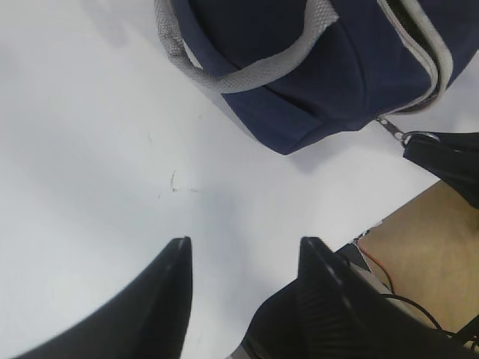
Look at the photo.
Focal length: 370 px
Query: Looking down from my wrist, is the bag at pixel (299, 75) off to my left?
Result: no
Query: In the wrist-mounted camera's frame, is an up or a down shift needed to point at the bag at pixel (299, 75)?
Result: up
Query: The bag at pixel (299, 75) — how far ahead of the fingertips along the approach axis?
Result: 12.7cm
